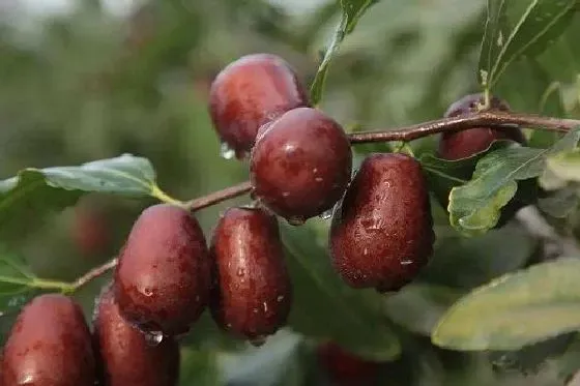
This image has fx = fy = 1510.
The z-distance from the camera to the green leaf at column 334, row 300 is 50 centimeters.
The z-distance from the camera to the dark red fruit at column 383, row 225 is 39 centimeters.
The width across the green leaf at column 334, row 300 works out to 2 centimeters.
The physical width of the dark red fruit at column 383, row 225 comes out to 3 centimeters.
